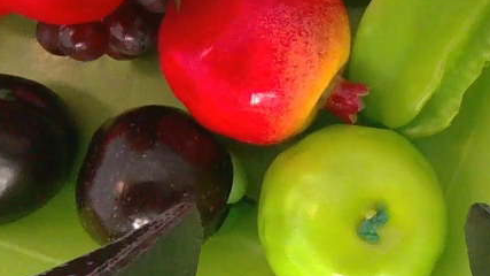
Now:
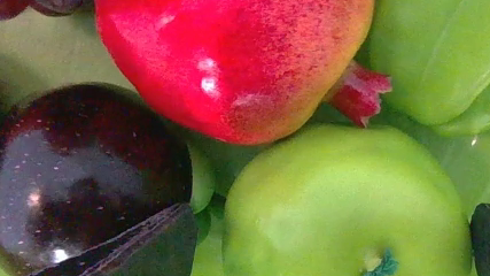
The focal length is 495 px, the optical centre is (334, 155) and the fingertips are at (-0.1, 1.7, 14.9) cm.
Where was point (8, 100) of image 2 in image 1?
[87, 124]
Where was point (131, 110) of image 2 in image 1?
[186, 122]
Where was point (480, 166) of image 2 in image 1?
[445, 162]
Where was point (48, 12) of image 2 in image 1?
[119, 55]
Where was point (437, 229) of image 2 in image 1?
[420, 193]
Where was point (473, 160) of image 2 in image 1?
[439, 157]
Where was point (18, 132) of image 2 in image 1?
[104, 136]
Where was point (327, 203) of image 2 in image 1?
[335, 171]
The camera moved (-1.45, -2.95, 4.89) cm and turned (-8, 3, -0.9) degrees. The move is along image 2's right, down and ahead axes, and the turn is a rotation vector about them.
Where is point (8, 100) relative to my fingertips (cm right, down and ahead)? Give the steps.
In image 1: (87, 124)
Lens distortion: small
Corrected for the turn = (87, 124) rotated by (8, -3, 0.9) degrees = (49, 47)
Disparity in y = 47 - 100 = -53 px
Pixels from centre = 47 - 155 = -108 px
Depth = (focal length * move down - pixels from centre * move ahead) / disparity = (495 * (-2.95) - (-108) * 4.89) / (-53) = (-1460.25 - (-528.12)) / (-53) = -932.13 / (-53) = 17.6 cm
Right of the camera = (x - centre x) * depth / focal length = (8 - 334) * 17.6 / 495 = -11.6 cm
Down from the camera = (y - centre y) * depth / focal length = (100 - 155) * 17.6 / 495 = -2.0 cm
Offset = (right, down, depth) - fingertips = (-11.6, -2.0, 17.6) - (-0.1, 1.7, 14.9) = (-11.5, -3.7, 2.7) cm
Between the fingers? no
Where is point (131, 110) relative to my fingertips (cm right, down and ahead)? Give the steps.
In image 1: (186, 122)
Lens distortion: small
Corrected for the turn = (186, 122) rotated by (8, -3, 0.9) degrees = (155, 48)
Disparity in y = 48 - 110 = -62 px
Pixels from centre = 48 - 155 = -107 px
Depth = (focal length * move down - pixels from centre * move ahead) / disparity = (495 * (-2.95) - (-107) * 4.89) / (-62) = (-1460.25 - (-523.23)) / (-62) = -937.02 / (-62) = 15.1 cm
Right of the camera = (x - centre x) * depth / focal length = (131 - 334) * 15.1 / 495 = -6.2 cm
Down from the camera = (y - centre y) * depth / focal length = (110 - 155) * 15.1 / 495 = -1.4 cm
Offset = (right, down, depth) - fingertips = (-6.2, -1.4, 15.1) - (-0.1, 1.7, 14.9) = (-6.1, -3.1, 0.2) cm
Between the fingers? no
